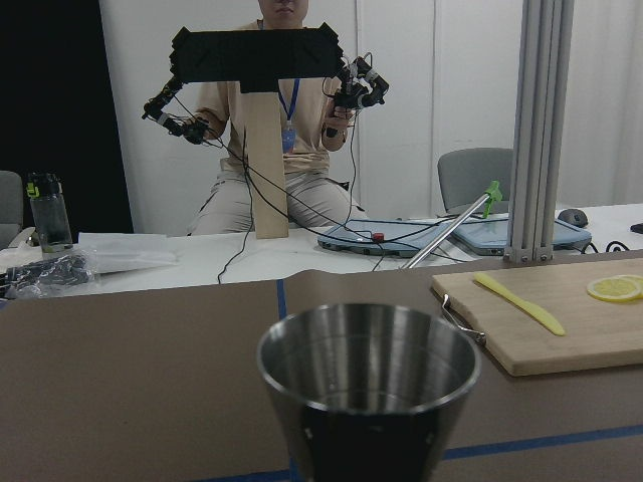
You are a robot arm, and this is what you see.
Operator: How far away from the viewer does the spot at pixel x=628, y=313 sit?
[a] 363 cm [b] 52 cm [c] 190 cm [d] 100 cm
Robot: b
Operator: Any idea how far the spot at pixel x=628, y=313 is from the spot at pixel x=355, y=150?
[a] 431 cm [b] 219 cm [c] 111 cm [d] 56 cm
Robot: b
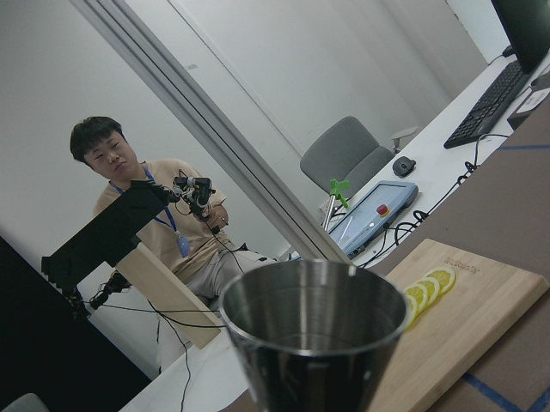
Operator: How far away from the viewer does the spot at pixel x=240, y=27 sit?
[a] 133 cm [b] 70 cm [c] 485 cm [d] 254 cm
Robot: d
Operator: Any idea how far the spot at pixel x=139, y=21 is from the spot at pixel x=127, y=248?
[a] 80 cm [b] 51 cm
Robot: a
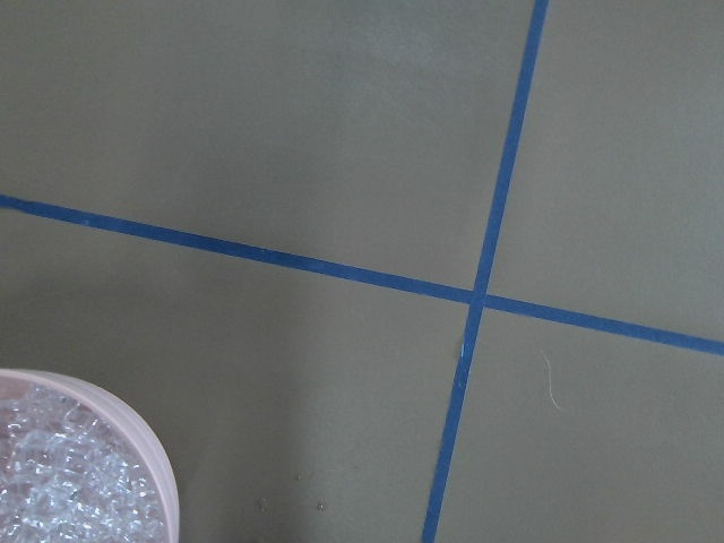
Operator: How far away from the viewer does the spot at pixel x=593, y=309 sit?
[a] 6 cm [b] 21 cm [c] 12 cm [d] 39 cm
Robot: d
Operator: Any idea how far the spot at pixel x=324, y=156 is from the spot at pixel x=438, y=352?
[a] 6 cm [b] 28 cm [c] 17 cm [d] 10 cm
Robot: c
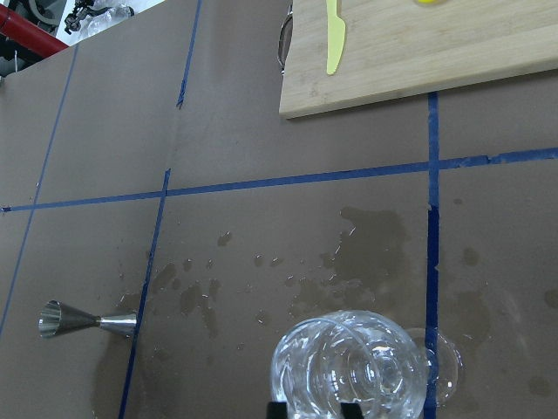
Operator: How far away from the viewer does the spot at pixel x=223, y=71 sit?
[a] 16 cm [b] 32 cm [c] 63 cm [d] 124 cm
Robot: c
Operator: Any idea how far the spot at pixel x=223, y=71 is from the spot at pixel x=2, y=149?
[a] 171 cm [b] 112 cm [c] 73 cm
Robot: c
